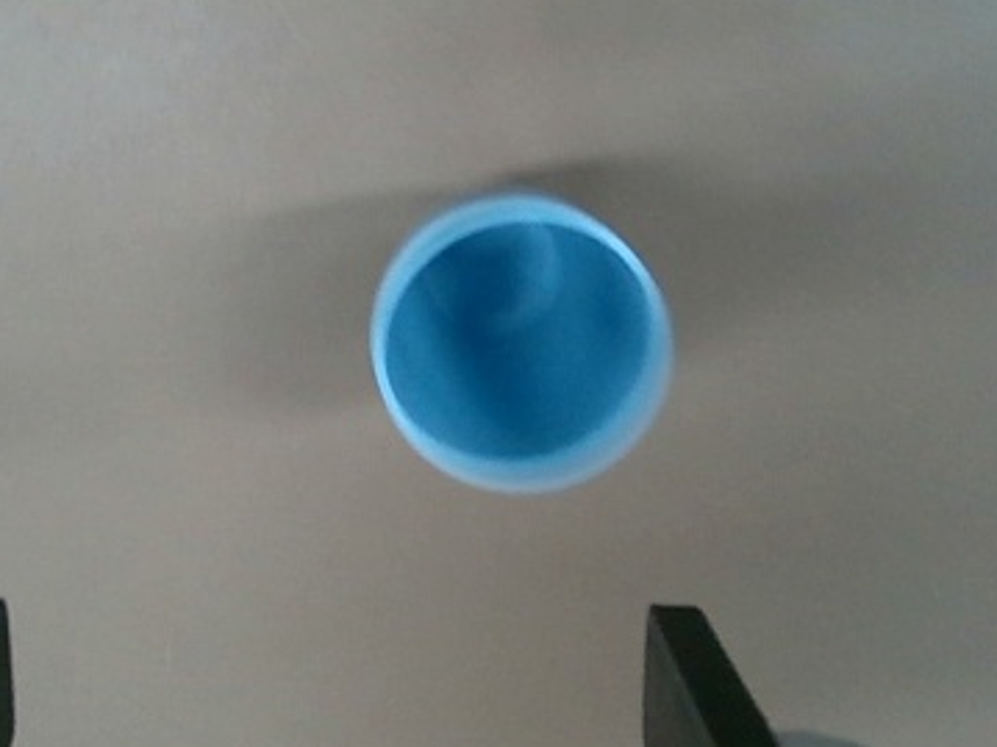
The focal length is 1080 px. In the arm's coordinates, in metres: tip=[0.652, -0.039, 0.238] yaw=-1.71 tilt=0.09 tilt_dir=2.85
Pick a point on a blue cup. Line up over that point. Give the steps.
Blue cup: at (517, 317)
Spot straight below the gripper: (374, 323)
Offset right in the image ≈ 0.052 m
Offset up in the image ≈ 0.002 m
Image right, in the arm's axes = (cos(yaw), sin(yaw)) = (cos(-1.71), sin(-1.71)) = (-0.139, -0.990)
Image up, in the arm's axes = (-sin(yaw), cos(yaw)) = (0.990, -0.139)
Move = offset right × image right + offset up × image up = 0.052 × (-0.139, -0.990) + 0.002 × (0.990, -0.139) = (-0.005, -0.052) m
New position = tip + move = (0.652, -0.039) + (-0.005, -0.052) = (0.647, -0.091) m
Distance to move = √((-0.005)² + (-0.052)²) = 0.052 m
Already lined up (within 0.02 m)? 0.052 ≥ 0.02, so no
